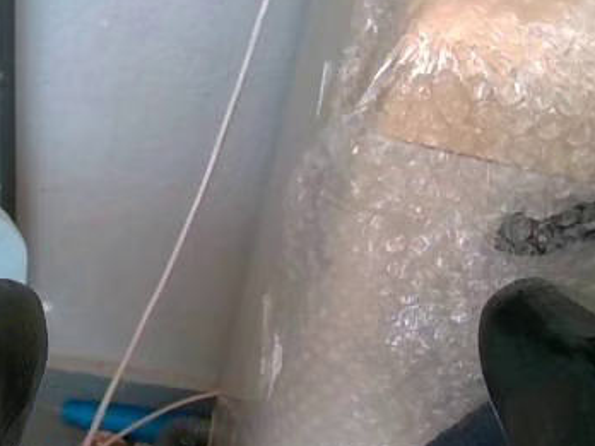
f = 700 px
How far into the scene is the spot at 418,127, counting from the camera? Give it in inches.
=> Its depth is about 11.0 in.
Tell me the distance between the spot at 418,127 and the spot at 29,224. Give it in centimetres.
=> approx 75.1 cm
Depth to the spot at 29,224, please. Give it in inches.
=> Its depth is about 35.8 in.
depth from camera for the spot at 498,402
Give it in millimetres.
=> Depth: 100 mm.
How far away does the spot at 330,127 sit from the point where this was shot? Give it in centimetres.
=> The spot at 330,127 sits about 30.6 cm away.
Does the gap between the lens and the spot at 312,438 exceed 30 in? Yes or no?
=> No
